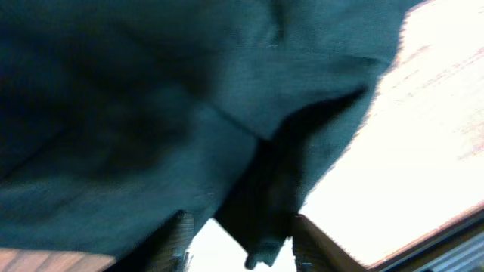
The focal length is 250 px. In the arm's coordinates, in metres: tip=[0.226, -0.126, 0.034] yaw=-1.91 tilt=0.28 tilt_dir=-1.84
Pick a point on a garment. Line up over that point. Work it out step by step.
Garment: at (184, 104)
Spot straight below the gripper: (217, 163)
Offset right in the image: about -0.015 m
Offset up in the image: about 0.034 m
Image right, in the arm's axes = (cos(yaw), sin(yaw)) = (cos(-1.91), sin(-1.91)) = (-0.333, -0.943)
Image up, in the arm's axes = (-sin(yaw), cos(yaw)) = (0.943, -0.333)
Move = offset right * image right + offset up * image up = -0.015 * (-0.333, -0.943) + 0.034 * (0.943, -0.333) = (0.037, 0.003) m
Goal = tip + move = (0.226, -0.126) + (0.037, 0.003) = (0.263, -0.123) m
Distance to move = sqrt(0.037^2 + 0.003^2) = 0.037 m
Lined up already (within 0.02 m)? 0.037 >= 0.02, so no
